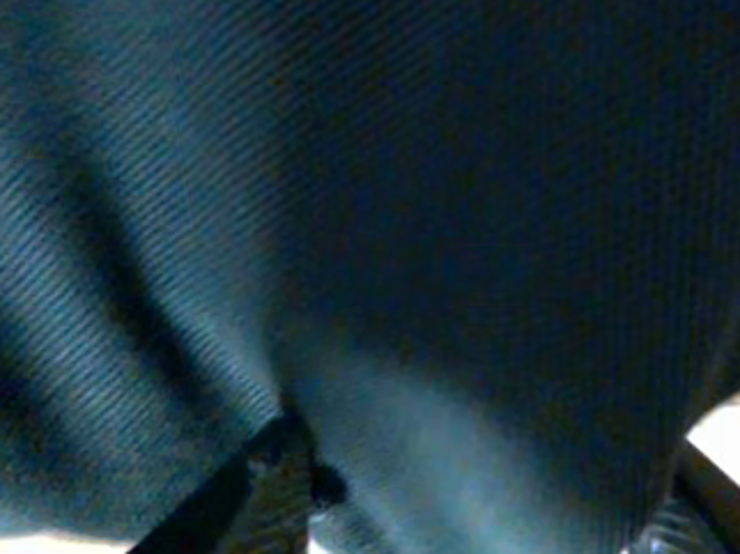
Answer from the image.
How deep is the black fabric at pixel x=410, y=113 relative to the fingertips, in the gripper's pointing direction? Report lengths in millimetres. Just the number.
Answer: 14
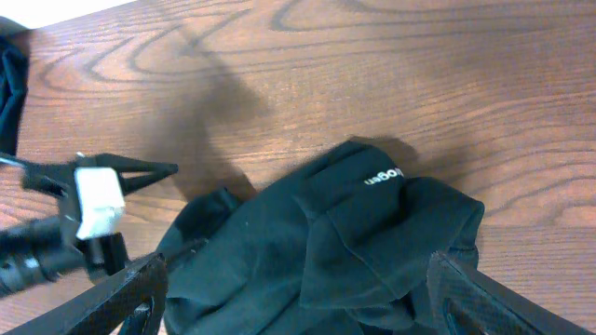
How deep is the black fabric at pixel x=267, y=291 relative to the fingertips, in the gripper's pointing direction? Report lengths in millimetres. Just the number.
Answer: 150
